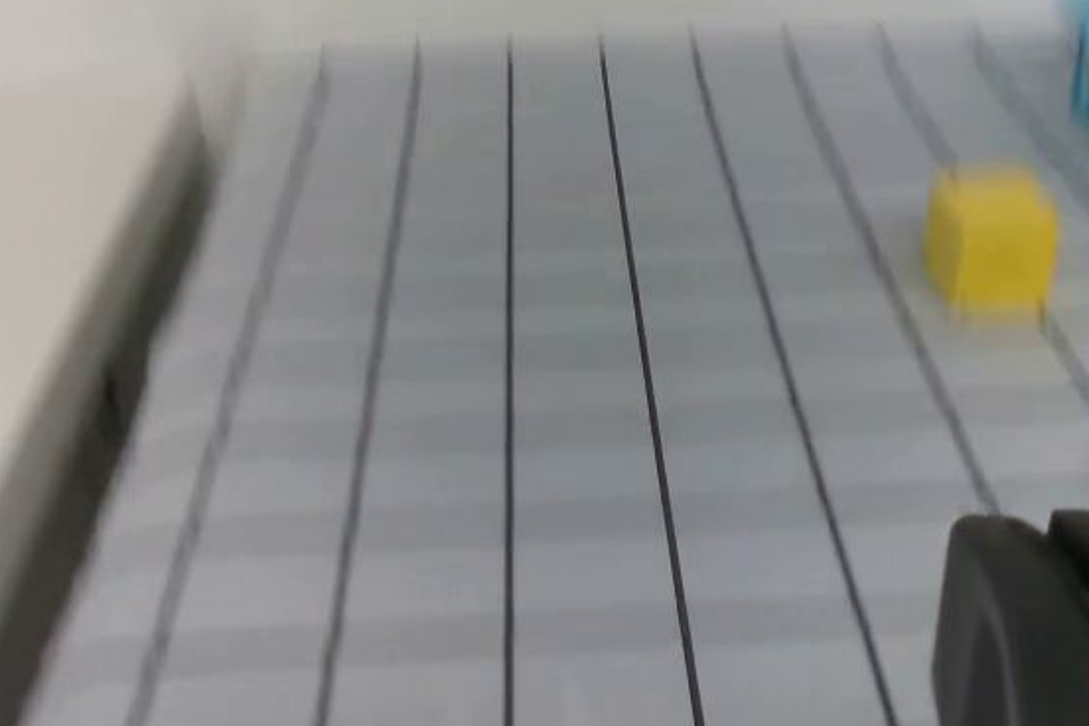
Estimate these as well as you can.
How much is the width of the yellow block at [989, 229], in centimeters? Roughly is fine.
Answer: Roughly 5 centimetres
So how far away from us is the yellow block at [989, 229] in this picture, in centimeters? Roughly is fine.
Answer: Roughly 46 centimetres
